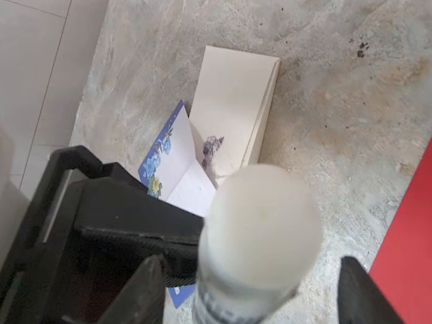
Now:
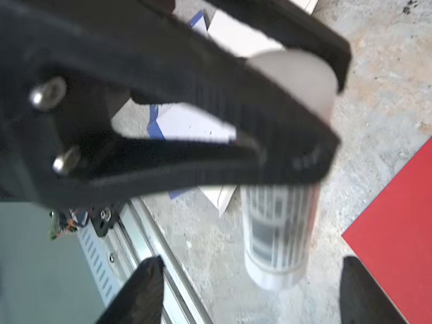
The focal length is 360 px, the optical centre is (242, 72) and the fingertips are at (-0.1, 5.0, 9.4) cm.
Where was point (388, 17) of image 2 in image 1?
[345, 64]
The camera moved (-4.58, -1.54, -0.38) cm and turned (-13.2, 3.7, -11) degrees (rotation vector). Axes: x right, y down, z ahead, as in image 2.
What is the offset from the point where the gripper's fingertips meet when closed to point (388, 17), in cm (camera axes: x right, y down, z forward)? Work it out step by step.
Match in image 1: (345, 64)
Lens distortion: small
With the camera's turn undone = (345, 64) rotated by (13.2, -3.7, 11) degrees = (330, -1)
Shift in x = 330 - 388 = -58 px
Pixels from centre = 330 - 242 = 88 px
Depth = (focal length · move right - pixels from centre · move ahead) / shift = (360 · (-4.58) - 88 · (-0.38)) / (-58) = (-1648.8 - (-33.44)) / (-58) = -1615.36 / (-58) = 27.9 cm
Right of the camera ≈ 11.3 cm
Down from the camera ≈ -4.0 cm
Offset = (right, down, depth) - fingertips = (11.3, -4.0, 27.9) - (-0.1, 5.0, 9.4) = (11.4, -9.0, 18.5) cm
Between the fingers? no
